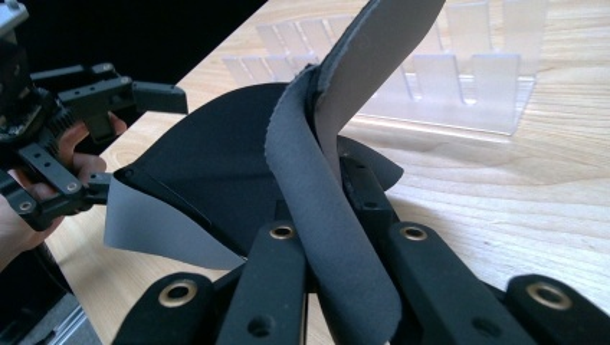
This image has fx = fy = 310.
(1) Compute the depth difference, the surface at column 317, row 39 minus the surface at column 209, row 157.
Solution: 17.1 centimetres.
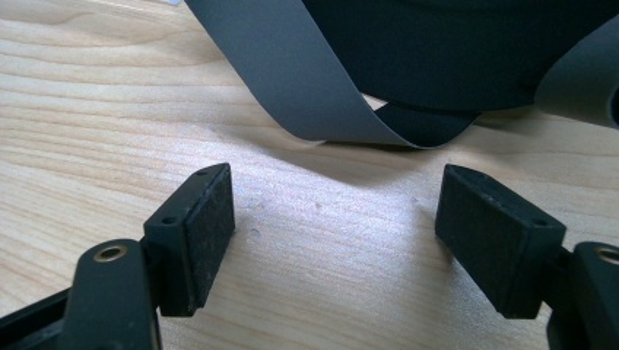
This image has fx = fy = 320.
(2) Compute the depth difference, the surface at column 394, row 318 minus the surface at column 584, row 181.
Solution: -2.2 centimetres.
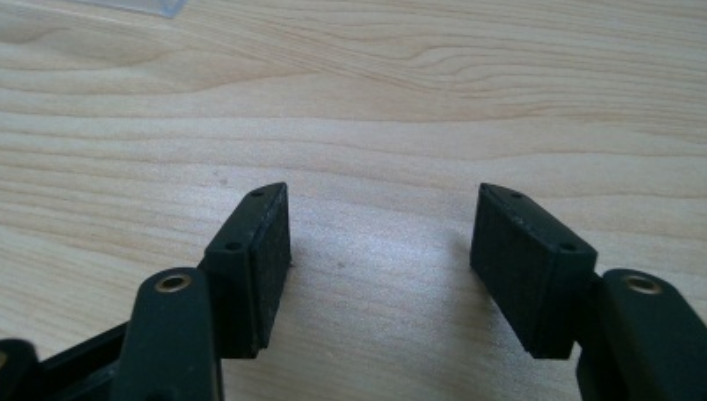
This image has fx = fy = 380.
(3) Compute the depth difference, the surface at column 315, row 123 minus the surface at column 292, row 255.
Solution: 2.3 centimetres.
